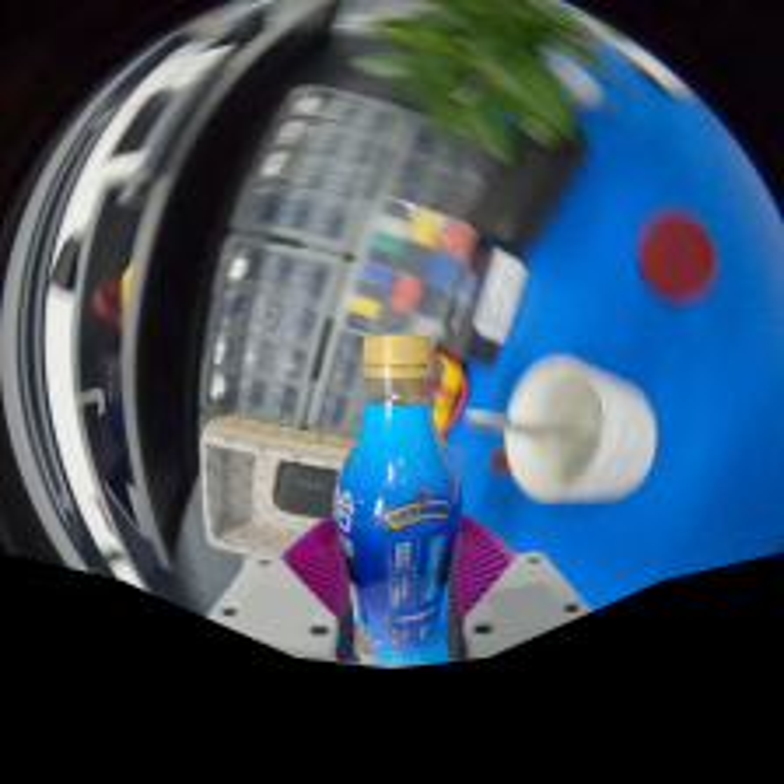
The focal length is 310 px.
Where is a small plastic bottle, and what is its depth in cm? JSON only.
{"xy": [397, 509], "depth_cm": 9.7}
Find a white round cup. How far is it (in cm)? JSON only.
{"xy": [558, 390], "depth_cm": 17.9}
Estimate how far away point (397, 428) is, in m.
0.105
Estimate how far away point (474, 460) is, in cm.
37.1
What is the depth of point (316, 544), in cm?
10.6
